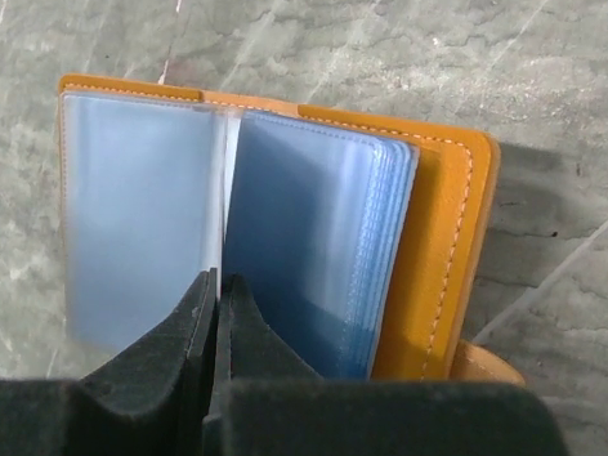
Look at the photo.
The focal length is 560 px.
Work out how far the spot at (102, 266) is from the camera's viewpoint. Answer in millimetres.
about 188 millimeters

Can you tell how far the spot at (75, 135) is from the camera in millimetres?
about 178 millimeters

Which is closer: the spot at (423, 249), the spot at (338, 62)?
the spot at (423, 249)

Let me know whether the spot at (49, 157) is farther from the camera than 200 millimeters. Return a boolean.
true

The spot at (139, 224) vs the spot at (379, 148): is the first one farther from the camera? Return a boolean.
true

